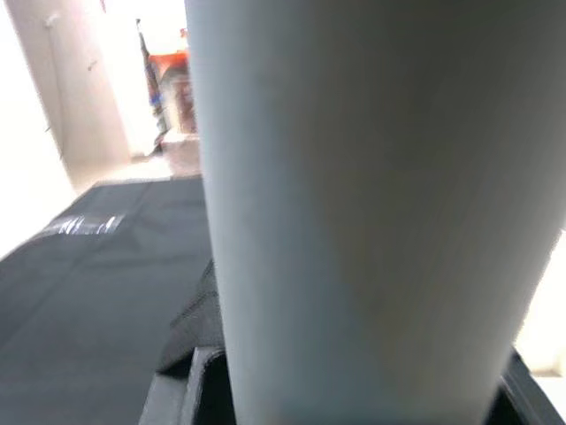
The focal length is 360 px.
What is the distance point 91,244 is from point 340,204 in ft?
2.101

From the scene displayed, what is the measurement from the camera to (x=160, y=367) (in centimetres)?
6.7

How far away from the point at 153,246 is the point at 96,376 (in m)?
0.249

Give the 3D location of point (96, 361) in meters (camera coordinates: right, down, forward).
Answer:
(-0.188, 0.156, 0.364)

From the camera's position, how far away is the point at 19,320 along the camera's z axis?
1.413ft

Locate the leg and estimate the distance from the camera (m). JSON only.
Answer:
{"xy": [354, 220], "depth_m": 0.043}

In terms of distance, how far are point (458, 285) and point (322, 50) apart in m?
0.033

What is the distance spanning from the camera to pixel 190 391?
0.061 m

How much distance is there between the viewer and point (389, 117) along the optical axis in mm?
37

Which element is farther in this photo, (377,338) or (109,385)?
(109,385)

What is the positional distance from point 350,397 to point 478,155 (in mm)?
40

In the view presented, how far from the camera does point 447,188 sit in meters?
0.040

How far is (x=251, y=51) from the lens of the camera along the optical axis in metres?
0.039

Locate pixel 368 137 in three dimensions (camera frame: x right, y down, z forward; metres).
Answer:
(0.009, -0.008, 0.039)

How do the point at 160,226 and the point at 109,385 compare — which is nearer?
the point at 109,385

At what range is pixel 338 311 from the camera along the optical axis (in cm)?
4.8

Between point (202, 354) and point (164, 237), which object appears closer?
point (202, 354)

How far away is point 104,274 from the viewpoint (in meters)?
0.509
